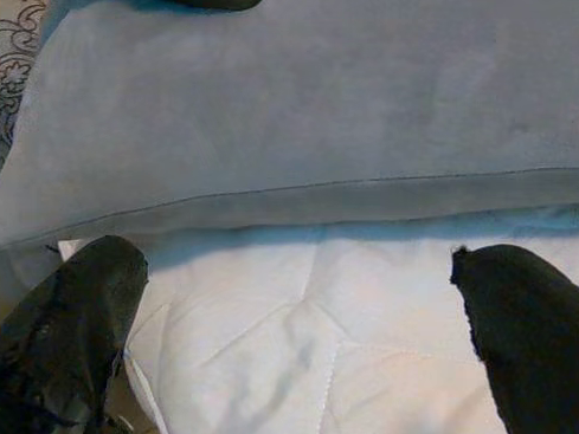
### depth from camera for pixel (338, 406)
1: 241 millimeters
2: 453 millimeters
1

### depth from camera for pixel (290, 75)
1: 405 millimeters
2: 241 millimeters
2

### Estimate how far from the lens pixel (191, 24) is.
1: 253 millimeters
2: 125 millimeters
1

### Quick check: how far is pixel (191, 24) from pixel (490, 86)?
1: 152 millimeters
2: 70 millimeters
1

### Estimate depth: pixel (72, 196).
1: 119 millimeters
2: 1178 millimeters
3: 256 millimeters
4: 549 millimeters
3

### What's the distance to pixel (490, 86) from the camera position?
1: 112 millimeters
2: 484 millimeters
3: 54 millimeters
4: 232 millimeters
4

